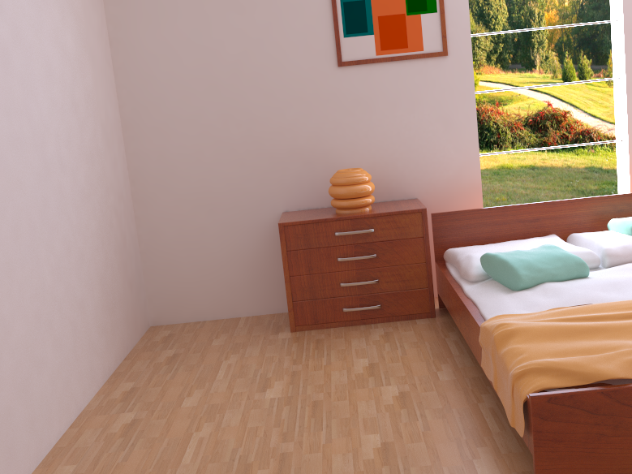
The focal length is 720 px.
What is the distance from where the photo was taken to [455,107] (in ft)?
13.8

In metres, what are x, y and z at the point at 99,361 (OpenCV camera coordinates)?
(-1.04, 0.60, 3.53)

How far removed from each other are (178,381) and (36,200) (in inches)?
43.1

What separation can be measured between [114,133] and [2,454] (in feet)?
6.83

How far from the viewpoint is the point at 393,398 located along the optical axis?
9.85 feet

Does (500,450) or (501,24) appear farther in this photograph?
(501,24)

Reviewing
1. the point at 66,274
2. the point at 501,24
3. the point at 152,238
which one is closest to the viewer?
the point at 66,274

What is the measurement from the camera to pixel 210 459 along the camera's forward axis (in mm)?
2655

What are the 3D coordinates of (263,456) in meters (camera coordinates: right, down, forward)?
(-0.19, 0.79, 2.63)

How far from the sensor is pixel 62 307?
123 inches

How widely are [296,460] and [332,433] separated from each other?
0.75 feet

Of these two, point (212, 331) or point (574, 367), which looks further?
point (212, 331)

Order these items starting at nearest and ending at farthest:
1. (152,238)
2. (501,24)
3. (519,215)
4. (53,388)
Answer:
(53,388) < (519,215) < (152,238) < (501,24)

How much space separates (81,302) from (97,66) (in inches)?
53.2

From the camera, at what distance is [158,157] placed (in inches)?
169

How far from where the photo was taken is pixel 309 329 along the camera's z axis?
4.03 m

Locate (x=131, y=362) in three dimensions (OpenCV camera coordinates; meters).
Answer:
(-0.97, 0.66, 3.84)

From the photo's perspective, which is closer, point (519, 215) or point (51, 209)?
point (51, 209)

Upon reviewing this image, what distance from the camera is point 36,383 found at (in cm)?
282

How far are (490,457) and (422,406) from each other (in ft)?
1.62

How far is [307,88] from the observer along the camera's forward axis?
4195mm

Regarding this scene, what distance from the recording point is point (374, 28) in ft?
13.5

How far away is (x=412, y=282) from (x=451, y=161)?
2.63ft
